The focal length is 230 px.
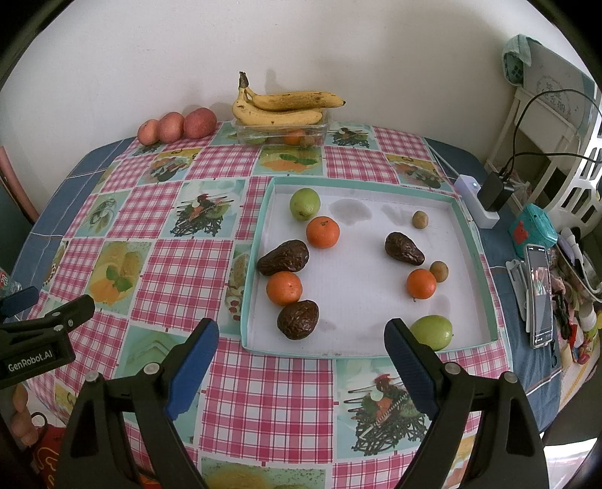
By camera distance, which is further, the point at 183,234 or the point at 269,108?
the point at 269,108

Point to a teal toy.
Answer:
[531,231]

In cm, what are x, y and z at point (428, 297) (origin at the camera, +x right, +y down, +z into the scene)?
(14.2, 4.3, 22.5)

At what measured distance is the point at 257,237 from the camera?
0.26 meters

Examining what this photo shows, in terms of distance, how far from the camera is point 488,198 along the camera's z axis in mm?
288

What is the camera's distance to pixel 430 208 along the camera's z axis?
1.046ft

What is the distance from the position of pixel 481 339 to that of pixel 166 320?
1.253ft

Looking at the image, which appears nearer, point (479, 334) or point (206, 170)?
point (479, 334)

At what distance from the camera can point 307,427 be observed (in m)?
0.17

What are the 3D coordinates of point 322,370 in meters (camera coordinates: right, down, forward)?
(0.022, 0.108, 0.204)

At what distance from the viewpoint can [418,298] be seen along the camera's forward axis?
0.766 feet

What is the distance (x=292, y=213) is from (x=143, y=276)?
215mm

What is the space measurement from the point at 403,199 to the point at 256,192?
0.22 metres

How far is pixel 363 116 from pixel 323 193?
1.009 feet

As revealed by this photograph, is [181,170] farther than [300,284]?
Yes

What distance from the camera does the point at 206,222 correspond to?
0.30 m

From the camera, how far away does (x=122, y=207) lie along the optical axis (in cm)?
32.4

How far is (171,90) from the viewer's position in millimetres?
403

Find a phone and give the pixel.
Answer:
[540,295]
